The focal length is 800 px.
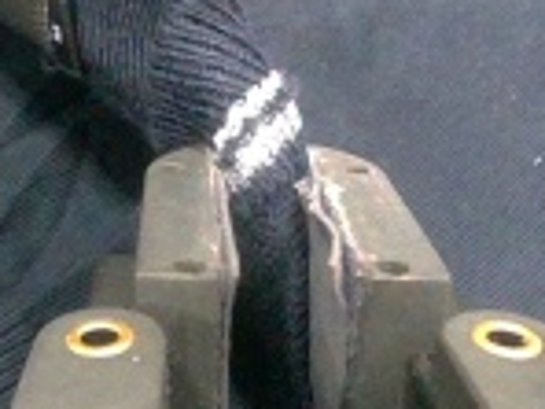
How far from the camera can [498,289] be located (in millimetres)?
189

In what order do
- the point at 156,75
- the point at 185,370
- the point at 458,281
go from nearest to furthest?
the point at 185,370, the point at 156,75, the point at 458,281

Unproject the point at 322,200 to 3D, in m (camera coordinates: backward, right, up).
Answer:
(-0.096, 0.006, 0.000)

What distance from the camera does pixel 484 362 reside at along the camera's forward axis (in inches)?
2.78

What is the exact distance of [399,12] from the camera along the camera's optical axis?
26.3cm

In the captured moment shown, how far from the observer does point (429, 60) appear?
0.809ft

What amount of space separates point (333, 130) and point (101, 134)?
0.205 feet

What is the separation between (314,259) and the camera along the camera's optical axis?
0.319ft

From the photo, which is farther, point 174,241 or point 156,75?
point 156,75

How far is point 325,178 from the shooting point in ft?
0.326

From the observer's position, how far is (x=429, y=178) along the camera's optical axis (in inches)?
8.31

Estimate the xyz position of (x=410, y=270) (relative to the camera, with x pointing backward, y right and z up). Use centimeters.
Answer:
(-8.1, 1.3, -0.7)

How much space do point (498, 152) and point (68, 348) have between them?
0.173 m

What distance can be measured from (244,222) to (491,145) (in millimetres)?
133

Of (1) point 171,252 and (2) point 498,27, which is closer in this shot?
(1) point 171,252

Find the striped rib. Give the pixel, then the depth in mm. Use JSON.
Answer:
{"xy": [259, 149], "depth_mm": 109}

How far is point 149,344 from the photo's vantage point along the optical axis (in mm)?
70
